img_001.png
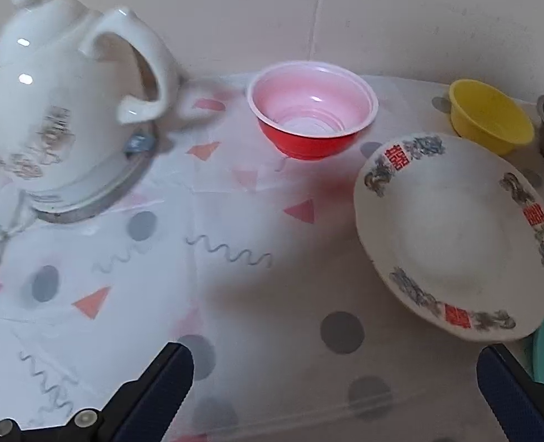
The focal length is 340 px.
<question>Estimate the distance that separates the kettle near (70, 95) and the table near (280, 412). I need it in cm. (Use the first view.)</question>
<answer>approx. 27 cm</answer>
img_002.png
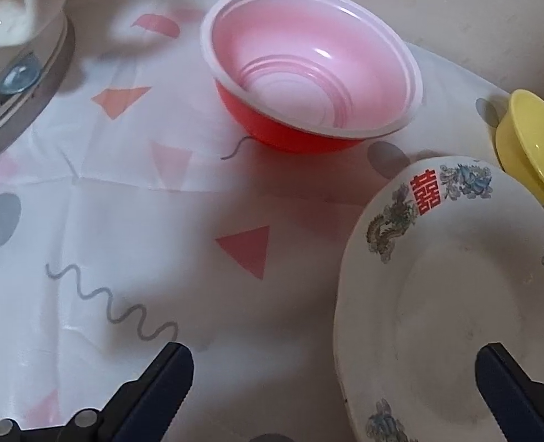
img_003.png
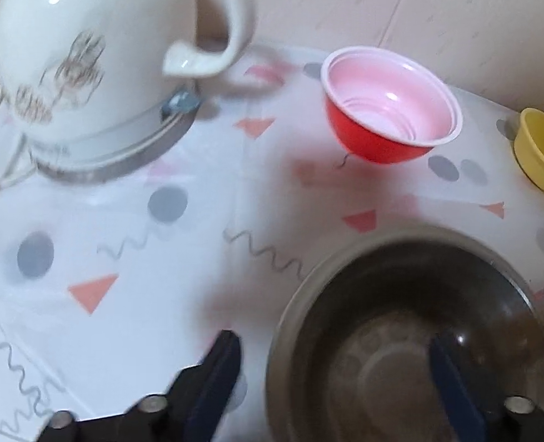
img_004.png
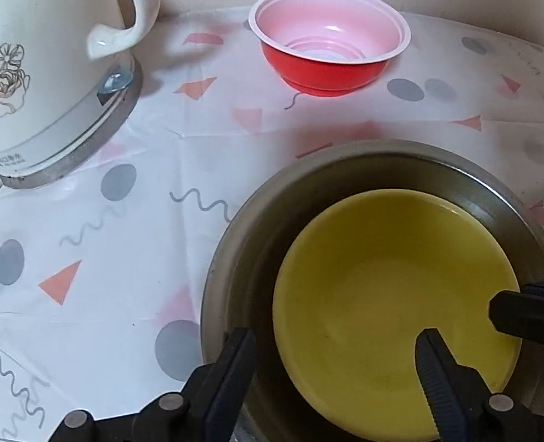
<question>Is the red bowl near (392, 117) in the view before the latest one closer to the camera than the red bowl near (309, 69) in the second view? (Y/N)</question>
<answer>N</answer>
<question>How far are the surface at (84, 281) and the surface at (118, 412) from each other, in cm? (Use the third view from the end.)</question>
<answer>approx. 10 cm</answer>
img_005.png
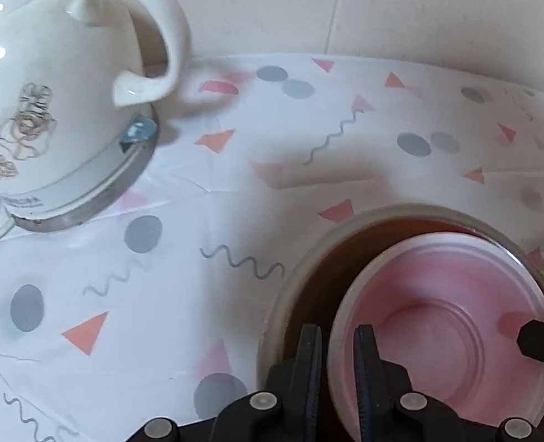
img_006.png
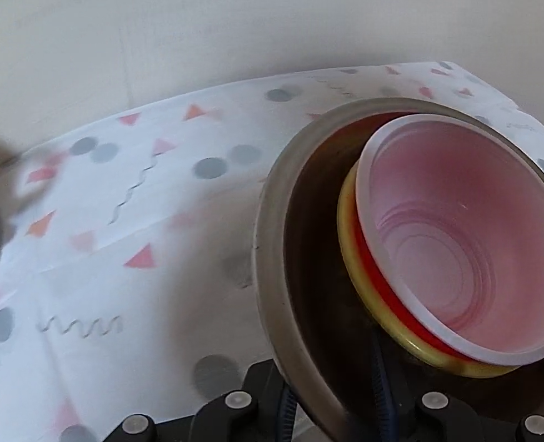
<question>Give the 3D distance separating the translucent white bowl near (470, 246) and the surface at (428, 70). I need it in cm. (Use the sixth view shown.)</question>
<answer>approx. 50 cm</answer>
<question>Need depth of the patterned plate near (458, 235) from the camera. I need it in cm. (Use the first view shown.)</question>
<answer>approx. 28 cm</answer>
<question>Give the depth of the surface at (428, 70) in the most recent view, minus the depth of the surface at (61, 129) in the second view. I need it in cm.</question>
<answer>34 cm</answer>
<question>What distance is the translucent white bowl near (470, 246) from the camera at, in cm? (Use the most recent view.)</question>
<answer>approx. 14 cm</answer>
